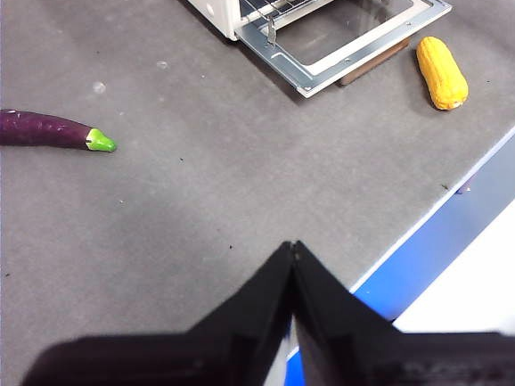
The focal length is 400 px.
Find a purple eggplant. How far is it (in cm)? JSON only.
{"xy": [44, 128], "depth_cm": 48.8}
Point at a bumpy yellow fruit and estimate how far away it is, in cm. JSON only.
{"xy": [443, 72], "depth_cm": 55.0}
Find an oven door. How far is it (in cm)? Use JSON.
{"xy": [357, 24], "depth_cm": 65.1}
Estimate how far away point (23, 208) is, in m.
0.469
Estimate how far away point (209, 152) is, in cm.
51.8
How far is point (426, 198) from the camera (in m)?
0.491
